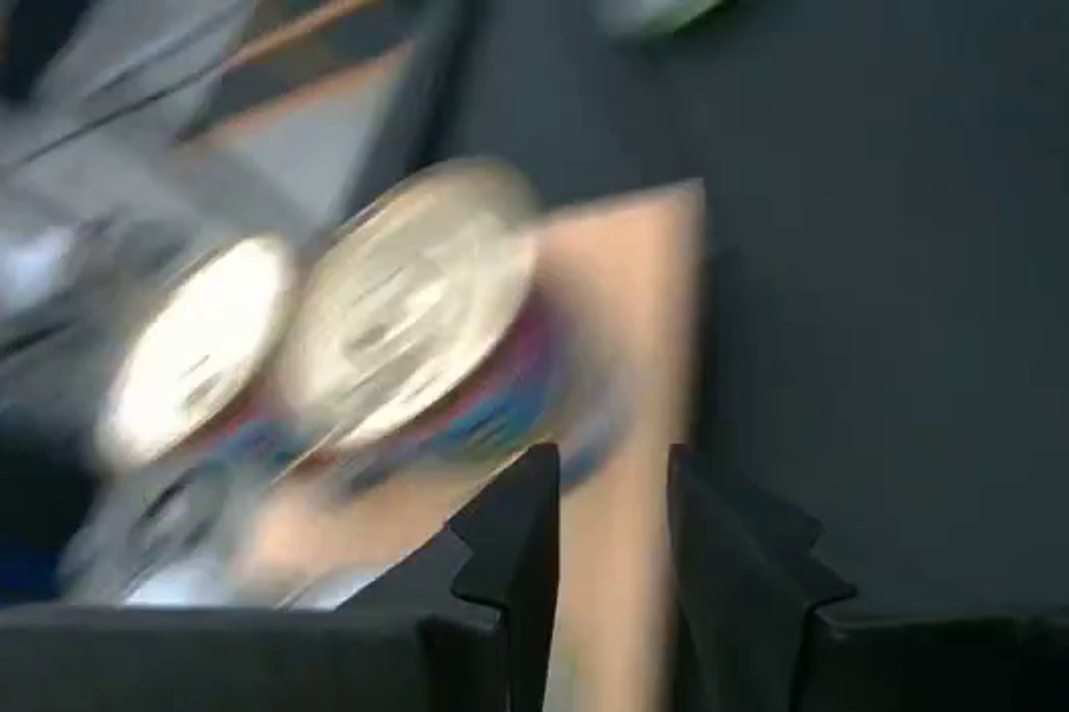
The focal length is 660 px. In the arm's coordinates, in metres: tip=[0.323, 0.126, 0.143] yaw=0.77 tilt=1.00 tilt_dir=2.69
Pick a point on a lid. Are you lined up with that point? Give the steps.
Lid: at (420, 279)
Going straight down, the gripper lands at: (787, 630)
Offset right in the picture ≈ -0.061 m
Offset up in the picture ≈ 0.079 m
Picture right, in the arm's axes = (cos(yaw), sin(yaw)) = (cos(0.77), sin(0.77)) = (0.718, 0.696)
Picture up, in the arm's axes = (-sin(yaw), cos(yaw)) = (-0.696, 0.718)
Move = offset right · picture right + offset up · picture up = -0.061 · (0.718, 0.696) + 0.079 · (-0.696, 0.718) = (-0.099, 0.014) m
Target = tip + move = (0.323, 0.126) + (-0.099, 0.014) = (0.224, 0.140) m
Distance to move = √((-0.099)² + 0.014²) = 0.100 m
Lined up (within 0.02 m)? 0.100 ≥ 0.02, so no
